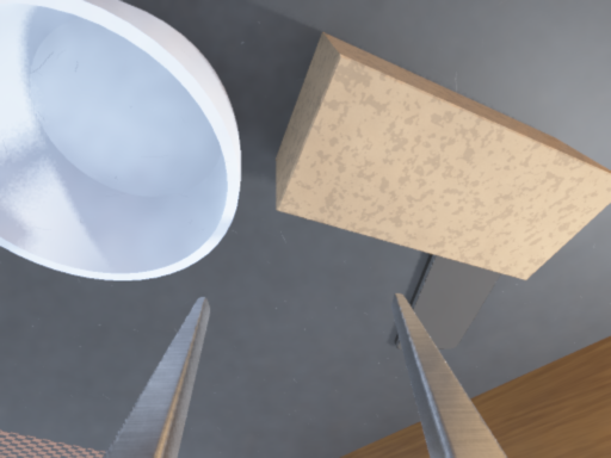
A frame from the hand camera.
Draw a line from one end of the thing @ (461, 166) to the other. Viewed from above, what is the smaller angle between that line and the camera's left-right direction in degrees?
22°
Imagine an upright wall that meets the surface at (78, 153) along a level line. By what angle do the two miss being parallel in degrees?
90°
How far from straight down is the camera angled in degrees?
38°
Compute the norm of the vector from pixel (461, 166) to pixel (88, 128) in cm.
20 cm
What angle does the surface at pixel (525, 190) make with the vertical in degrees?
90°
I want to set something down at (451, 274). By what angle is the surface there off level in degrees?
0°
